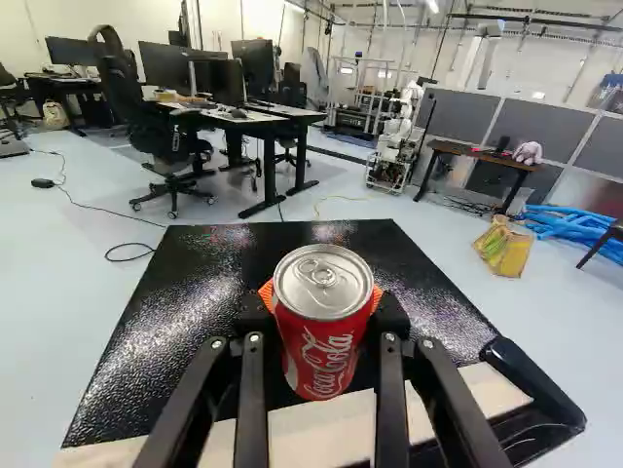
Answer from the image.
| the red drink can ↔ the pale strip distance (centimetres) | 16.1 |
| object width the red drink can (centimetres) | 5.0 |
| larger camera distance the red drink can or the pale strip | pale strip |
